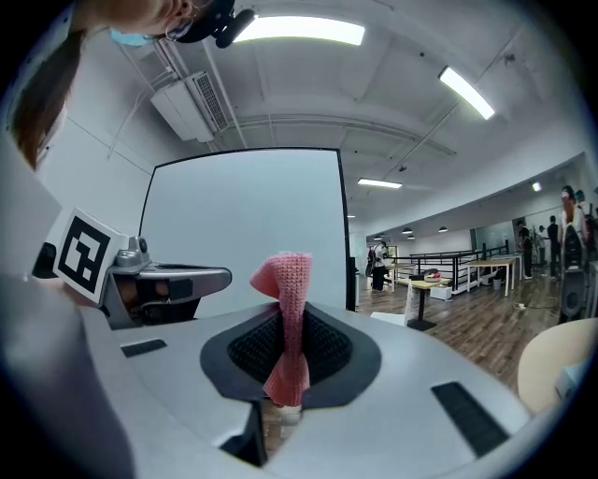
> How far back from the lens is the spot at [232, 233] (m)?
0.62 meters.
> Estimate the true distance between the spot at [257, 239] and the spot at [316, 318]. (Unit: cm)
approx 57 centimeters
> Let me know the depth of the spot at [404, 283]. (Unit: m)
Around 1.73 meters.
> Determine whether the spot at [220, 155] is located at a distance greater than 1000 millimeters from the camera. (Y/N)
N
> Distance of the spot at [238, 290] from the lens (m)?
Maybe 0.59 meters.
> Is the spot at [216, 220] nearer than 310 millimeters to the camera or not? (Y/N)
N
